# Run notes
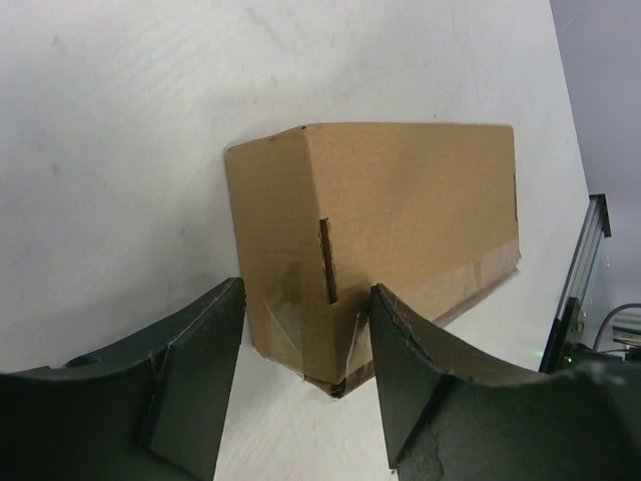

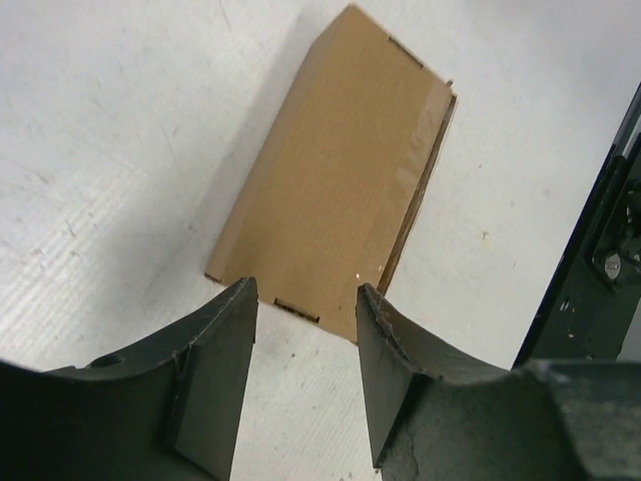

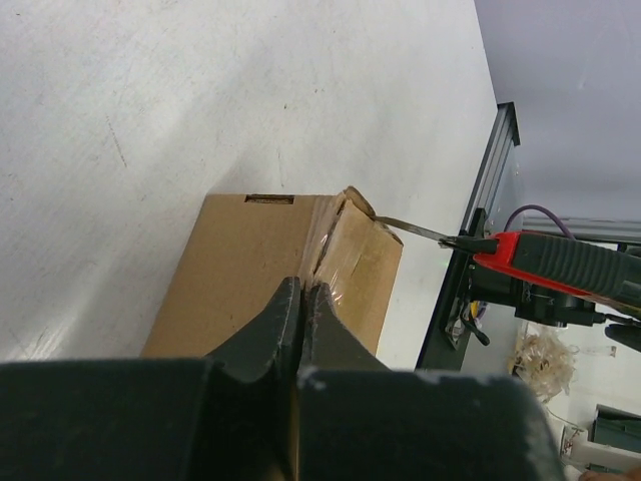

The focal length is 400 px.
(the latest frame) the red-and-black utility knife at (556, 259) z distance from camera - 14.4 cm.
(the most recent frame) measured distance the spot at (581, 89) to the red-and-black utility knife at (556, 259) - 57.5 cm.
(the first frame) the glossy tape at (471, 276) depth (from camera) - 21.5 cm.
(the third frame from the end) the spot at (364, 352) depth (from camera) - 14.9 cm.
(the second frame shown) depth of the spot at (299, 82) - 24.3 cm.
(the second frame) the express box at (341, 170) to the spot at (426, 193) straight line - 12.4 cm.
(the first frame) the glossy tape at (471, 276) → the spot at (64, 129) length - 19.6 cm.
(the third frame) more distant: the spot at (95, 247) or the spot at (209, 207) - The spot at (209, 207).
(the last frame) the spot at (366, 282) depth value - 17.5 cm.
